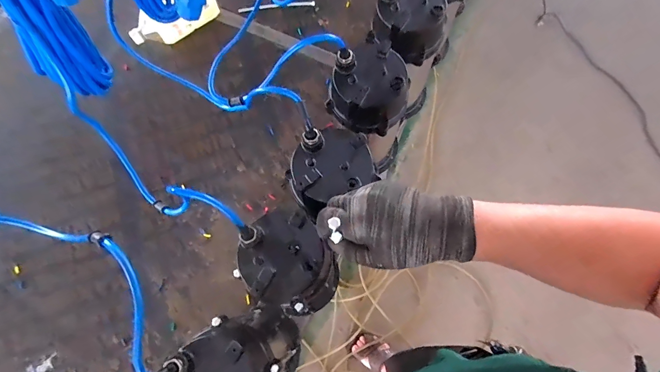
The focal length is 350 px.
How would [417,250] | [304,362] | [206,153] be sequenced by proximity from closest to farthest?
[417,250] → [206,153] → [304,362]

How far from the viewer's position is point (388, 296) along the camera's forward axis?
1348 millimetres

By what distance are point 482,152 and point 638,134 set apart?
0.653 meters

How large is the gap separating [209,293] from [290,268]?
1.043 ft

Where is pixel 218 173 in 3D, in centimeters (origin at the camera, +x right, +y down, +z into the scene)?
(-24.0, -2.8, 74.3)

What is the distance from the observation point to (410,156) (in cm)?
161.1

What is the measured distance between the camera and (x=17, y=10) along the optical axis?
32.2cm

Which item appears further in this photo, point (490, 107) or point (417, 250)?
point (490, 107)

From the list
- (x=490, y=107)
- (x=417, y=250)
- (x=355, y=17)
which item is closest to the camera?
(x=417, y=250)

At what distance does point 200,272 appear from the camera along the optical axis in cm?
67.1

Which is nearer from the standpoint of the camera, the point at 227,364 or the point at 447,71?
the point at 227,364

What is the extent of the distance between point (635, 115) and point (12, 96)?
227.4 cm

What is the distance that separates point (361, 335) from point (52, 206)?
1060 mm

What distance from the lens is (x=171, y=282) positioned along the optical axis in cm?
65.8

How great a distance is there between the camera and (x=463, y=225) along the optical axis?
13.52 inches

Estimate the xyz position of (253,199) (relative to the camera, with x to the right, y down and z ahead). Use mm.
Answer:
(-159, 28, 719)

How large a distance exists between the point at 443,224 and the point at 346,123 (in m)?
0.258

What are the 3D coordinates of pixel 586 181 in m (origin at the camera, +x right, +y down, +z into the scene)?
(1.181, -0.023, 1.590)

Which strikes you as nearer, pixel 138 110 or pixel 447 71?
pixel 138 110

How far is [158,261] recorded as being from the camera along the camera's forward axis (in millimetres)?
669

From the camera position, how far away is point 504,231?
0.361 meters

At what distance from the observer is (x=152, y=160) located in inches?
28.86

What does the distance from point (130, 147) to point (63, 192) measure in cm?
17.5
